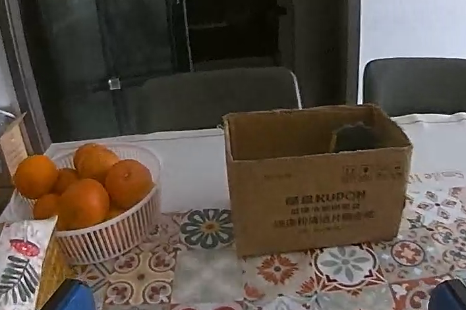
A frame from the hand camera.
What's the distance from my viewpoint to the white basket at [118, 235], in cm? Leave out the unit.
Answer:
53.7
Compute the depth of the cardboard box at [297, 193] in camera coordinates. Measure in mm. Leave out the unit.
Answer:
499
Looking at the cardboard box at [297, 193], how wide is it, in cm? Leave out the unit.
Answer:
22.8
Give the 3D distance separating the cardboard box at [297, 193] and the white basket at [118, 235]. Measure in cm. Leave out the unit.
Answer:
25.6
